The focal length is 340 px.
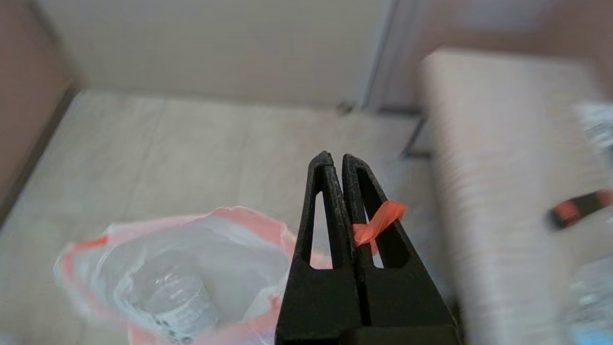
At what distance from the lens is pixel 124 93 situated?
109.6cm

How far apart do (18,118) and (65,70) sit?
8.43 inches

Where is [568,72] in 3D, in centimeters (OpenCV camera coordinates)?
(58.5, -22.4, 72.7)

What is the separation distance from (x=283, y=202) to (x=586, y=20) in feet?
2.777

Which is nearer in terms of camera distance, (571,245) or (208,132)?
(571,245)

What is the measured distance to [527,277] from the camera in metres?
0.492

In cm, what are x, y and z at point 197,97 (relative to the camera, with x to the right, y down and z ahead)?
(-35.7, -24.3, 110.2)

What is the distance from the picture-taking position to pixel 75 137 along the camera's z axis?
100.8 centimetres

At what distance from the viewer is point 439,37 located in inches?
34.17

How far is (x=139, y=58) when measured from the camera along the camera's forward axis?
3.237ft

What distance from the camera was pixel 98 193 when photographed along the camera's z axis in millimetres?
928

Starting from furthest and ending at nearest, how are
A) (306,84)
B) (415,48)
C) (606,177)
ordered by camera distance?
(306,84) > (415,48) > (606,177)

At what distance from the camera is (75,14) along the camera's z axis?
0.892m

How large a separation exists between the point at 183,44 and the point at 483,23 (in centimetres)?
79.6

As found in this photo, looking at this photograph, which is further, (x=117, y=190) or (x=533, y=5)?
(x=117, y=190)

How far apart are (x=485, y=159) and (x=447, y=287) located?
0.368 meters

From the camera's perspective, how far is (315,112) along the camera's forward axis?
109.8cm
